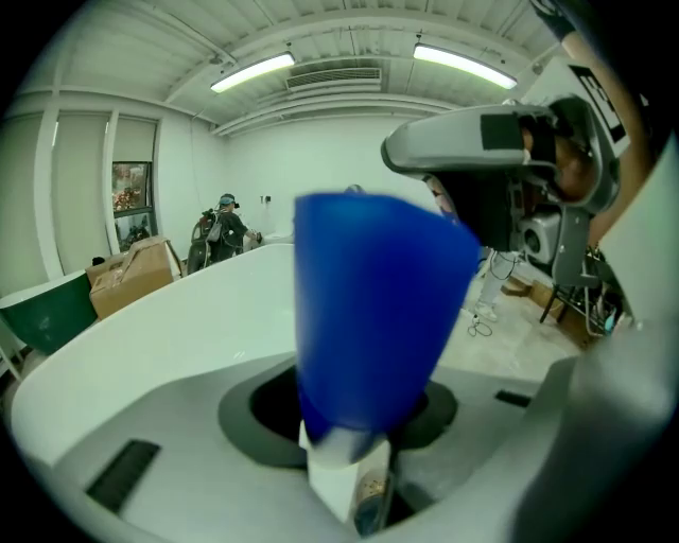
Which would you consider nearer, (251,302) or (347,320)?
(347,320)

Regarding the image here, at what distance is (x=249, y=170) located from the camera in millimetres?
2586

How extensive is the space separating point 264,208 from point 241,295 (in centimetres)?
251.9

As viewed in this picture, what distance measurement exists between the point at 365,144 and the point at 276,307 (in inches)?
104.69

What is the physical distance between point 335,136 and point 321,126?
313mm

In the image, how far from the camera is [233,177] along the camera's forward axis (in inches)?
105.55

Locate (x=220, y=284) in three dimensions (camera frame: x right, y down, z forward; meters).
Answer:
(-0.598, 0.068, 0.701)

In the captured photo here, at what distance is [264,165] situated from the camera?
2520mm

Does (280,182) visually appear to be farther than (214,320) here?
Yes

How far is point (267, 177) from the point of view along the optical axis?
258.9cm

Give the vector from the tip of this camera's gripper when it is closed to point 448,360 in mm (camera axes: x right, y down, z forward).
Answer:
(726, 543, 760)

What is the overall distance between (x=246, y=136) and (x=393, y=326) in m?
3.995

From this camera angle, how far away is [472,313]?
1261 mm

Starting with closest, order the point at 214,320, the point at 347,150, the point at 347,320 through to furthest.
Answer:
the point at 347,320, the point at 214,320, the point at 347,150

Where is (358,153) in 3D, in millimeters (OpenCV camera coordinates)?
(312, -1895, 2215)

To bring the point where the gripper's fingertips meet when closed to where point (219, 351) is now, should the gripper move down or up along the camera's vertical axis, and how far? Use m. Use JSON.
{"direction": "down", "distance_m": 0.365}

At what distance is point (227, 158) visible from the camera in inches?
100.80

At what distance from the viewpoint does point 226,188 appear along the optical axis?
2786 millimetres

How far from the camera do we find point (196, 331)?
57.3cm

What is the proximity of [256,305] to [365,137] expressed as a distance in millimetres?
2801

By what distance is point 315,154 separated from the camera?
2.327 meters

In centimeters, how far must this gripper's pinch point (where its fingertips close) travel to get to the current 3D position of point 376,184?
273.0

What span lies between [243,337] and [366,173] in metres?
2.662

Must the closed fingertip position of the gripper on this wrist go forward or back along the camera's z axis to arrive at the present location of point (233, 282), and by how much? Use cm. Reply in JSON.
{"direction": "forward", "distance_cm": 68.4}

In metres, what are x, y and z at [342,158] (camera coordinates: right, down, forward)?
(0.058, -1.839, 2.290)

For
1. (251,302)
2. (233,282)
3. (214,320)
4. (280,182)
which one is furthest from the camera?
(280,182)

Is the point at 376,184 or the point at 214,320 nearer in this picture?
the point at 214,320
